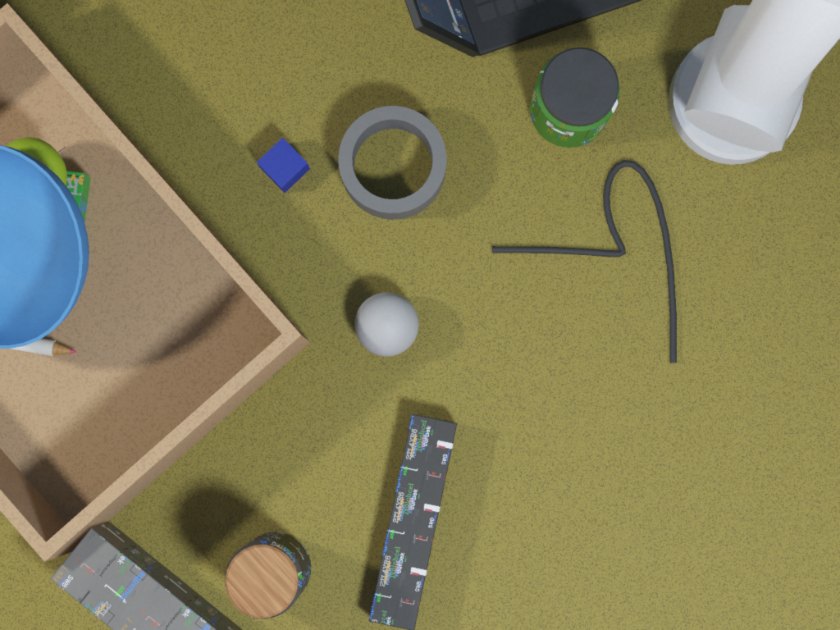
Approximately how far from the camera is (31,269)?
147.0 centimetres

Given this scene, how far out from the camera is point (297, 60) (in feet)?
5.133

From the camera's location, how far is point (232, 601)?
4.554ft

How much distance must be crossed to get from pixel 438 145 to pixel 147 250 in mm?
299

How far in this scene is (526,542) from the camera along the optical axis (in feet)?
5.026

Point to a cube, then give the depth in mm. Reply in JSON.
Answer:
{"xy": [283, 165], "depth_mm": 1523}

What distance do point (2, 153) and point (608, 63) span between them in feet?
1.794

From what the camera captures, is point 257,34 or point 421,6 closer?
point 421,6

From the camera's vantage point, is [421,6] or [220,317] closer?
[421,6]

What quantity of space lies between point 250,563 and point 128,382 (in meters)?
0.251

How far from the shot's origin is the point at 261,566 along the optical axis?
4.558ft

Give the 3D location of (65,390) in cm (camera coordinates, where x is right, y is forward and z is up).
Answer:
(-34.0, 153.9, -7.3)

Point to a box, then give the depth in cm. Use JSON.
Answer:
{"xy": [413, 522], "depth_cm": 149.4}

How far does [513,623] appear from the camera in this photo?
5.009 feet

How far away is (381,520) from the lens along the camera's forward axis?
5.031 feet

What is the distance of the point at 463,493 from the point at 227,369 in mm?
255

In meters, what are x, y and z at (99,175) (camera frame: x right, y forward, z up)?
(-0.310, 1.554, 0.135)

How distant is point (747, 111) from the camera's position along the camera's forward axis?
1412mm
